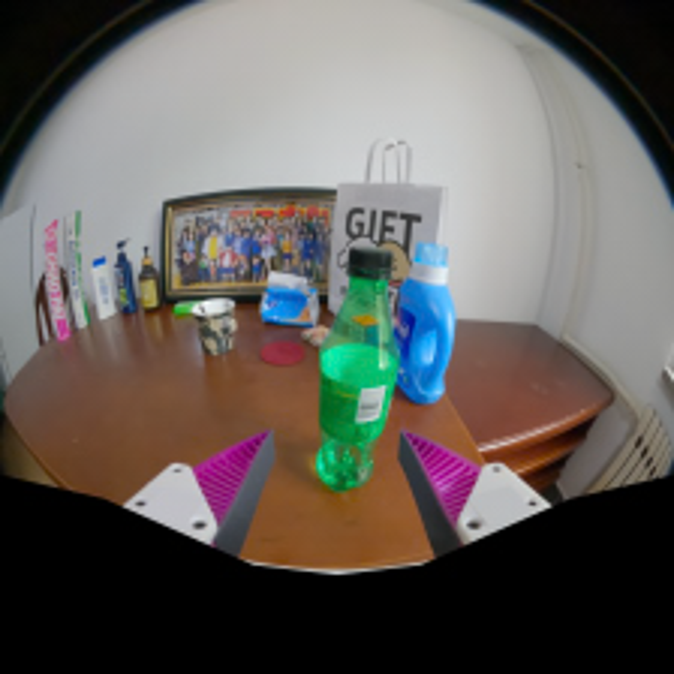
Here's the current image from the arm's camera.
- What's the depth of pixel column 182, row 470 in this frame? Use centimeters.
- 9 centimeters
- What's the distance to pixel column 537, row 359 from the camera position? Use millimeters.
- 705 millimeters
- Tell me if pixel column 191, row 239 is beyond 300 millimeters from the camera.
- yes
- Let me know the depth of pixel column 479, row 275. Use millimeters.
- 905 millimeters
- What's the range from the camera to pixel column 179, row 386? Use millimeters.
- 394 millimeters
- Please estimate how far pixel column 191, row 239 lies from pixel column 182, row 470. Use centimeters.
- 82 centimeters
